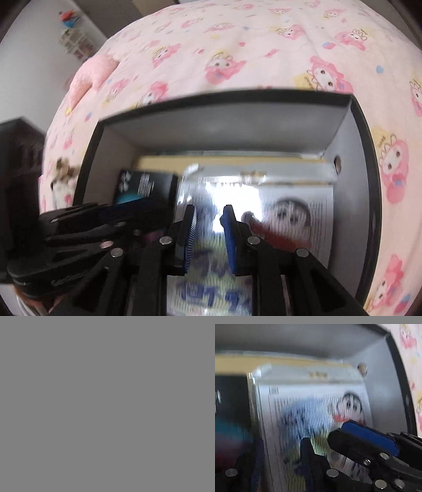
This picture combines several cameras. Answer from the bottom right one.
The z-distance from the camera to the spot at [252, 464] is 8 cm.
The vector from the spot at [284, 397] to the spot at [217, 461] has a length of 8 cm.
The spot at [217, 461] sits 10 cm from the camera.
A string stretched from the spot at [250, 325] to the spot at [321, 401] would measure 10 cm.
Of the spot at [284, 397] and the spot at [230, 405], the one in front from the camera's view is the spot at [230, 405].
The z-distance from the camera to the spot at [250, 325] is 12 cm.
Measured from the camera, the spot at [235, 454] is 11 cm away.
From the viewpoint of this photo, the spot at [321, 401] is 17 cm away.
